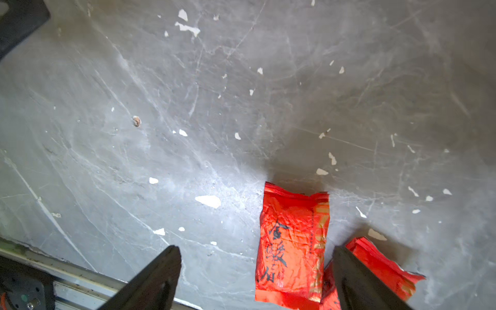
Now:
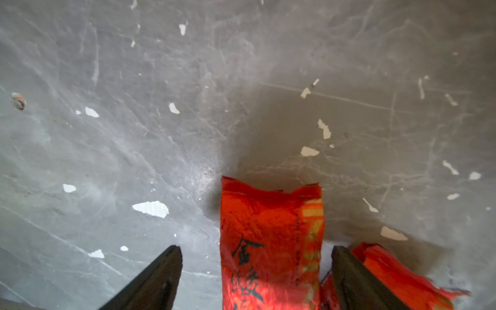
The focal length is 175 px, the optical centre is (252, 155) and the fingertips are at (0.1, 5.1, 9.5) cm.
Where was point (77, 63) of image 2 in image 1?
[181, 103]
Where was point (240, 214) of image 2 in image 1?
[275, 207]
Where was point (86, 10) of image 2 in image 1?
[195, 75]
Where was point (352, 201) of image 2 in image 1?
[349, 208]
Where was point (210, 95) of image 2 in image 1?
[262, 131]
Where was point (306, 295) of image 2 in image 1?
[315, 265]
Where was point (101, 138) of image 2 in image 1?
[185, 149]
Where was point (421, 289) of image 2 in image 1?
[394, 274]
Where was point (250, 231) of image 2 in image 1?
[281, 218]
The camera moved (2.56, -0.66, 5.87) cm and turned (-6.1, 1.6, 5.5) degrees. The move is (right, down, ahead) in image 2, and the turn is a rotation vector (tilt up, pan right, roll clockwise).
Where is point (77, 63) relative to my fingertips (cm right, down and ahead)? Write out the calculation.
In image 1: (181, 103)
Lens distortion: small
Without the rotation = (181, 103) rotated by (6.1, -1.6, -5.5) degrees = (167, 89)
Parallax in x = 167 - 77 = 90 px
Pixels from centre = 167 - 252 = -85 px
Depth = (focal length × move right - pixels from centre × move ahead) / parallax = (175 × 2.56 - (-85) × 5.87) / 90 = (448 - (-498.95)) / 90 = 946.95 / 90 = 10.5 cm
Right of the camera ≈ -10.6 cm
Down from the camera ≈ -5.2 cm
From the fingertips = (right, down, depth) - fingertips = (-10.6, -5.2, 10.5) - (0.1, 5.1, 9.5) = (-10.7, -10.3, 1.0) cm
Would the fingertips close on that exact spot? no
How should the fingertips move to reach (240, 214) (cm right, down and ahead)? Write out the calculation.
In image 1: (275, 207)
Lens distortion: small
Without the rotation = (275, 207) rotated by (6.1, -1.6, -5.5) degrees = (273, 185)
Parallax in x = 273 - 240 = 33 px
Pixels from centre = 273 - 252 = 21 px
Depth = (focal length × move right - pixels from centre × move ahead) / parallax = (175 × 2.56 - 21 × 5.87) / 33 = (448 - 123.27) / 33 = 324.73 / 33 = 9.8 cm
Right of the camera ≈ -0.7 cm
Down from the camera ≈ 3.1 cm
From the fingertips = (right, down, depth) - fingertips = (-0.7, 3.1, 9.8) - (0.1, 5.1, 9.5) = (-0.8, -2.0, 0.3) cm
Would the fingertips close on that exact spot? maybe
